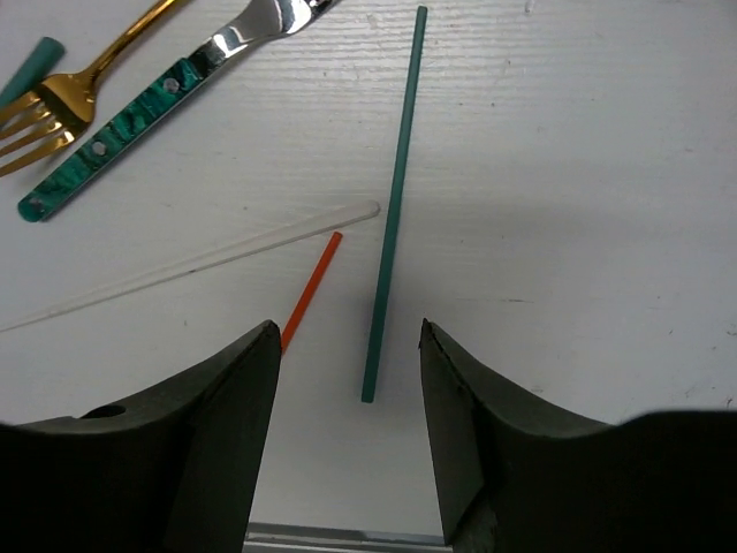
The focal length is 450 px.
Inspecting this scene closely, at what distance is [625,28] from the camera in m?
0.185

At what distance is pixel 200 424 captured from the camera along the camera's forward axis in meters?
0.080

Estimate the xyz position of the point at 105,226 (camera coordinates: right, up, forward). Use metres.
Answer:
(-0.132, 0.029, 0.225)

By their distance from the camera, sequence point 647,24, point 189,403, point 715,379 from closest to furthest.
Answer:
point 189,403
point 647,24
point 715,379

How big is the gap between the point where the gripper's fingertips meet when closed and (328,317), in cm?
8.6

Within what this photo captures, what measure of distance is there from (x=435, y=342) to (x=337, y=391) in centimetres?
13.5

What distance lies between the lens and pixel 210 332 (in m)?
0.240

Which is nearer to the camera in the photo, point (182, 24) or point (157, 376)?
point (182, 24)

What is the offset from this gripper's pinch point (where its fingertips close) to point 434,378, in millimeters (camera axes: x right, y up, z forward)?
(24, -8, -31)

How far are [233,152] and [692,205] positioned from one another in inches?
8.43

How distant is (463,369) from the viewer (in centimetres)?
10.3

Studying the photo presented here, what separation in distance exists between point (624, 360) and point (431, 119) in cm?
15.7

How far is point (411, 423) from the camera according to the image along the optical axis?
0.824 feet

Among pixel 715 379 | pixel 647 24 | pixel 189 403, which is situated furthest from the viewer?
pixel 715 379

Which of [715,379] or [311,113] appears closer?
[311,113]

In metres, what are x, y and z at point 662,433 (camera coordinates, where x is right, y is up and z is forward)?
(0.022, -0.011, 0.034)

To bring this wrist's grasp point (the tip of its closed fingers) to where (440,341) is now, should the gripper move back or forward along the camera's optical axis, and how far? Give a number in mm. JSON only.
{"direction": "back", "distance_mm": 24}

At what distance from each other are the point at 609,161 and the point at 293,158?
0.144m

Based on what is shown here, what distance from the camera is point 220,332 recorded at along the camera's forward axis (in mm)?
240

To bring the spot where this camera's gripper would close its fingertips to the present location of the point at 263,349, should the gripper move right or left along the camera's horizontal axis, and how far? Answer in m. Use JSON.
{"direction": "left", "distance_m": 0.023}

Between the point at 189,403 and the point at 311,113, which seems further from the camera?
the point at 311,113

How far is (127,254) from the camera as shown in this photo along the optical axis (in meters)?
0.229

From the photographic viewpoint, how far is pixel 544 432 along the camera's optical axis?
64 mm

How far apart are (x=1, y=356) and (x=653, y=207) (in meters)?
0.352

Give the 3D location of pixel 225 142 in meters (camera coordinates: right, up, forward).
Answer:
(-0.067, 0.066, 0.209)

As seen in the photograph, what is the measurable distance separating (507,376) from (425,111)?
140mm

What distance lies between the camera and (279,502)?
0.275 metres
